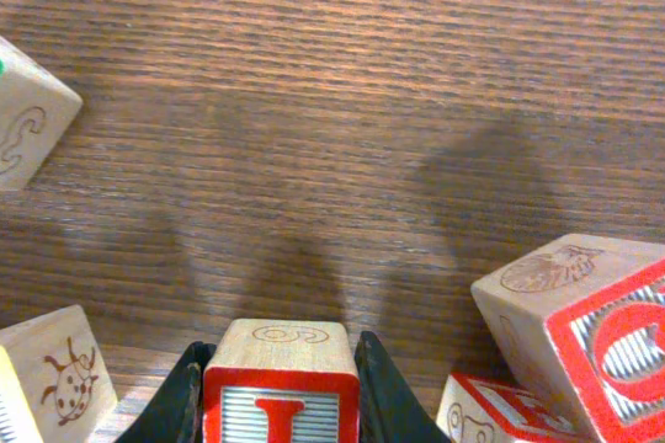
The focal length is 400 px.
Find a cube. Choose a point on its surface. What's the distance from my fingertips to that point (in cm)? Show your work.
Where the fingertips would meet: at (269, 363), depth ≈ 9.5 cm
Cube: at (282, 391), depth ≈ 7.6 cm
Forward = object depth - fingertip depth = 7.6 - 9.5 = -1.9 cm
Right of the fingertips ≈ 0.3 cm
Down from the fingertips ≈ -0.1 cm
Straight-line distance = √(forward² + right² + down²) = √((-1.9)² + 0.3² + (-0.1)²) = 1.9 cm
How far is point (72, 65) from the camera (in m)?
0.105
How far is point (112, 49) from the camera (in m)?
0.104
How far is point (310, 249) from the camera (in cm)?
10.5
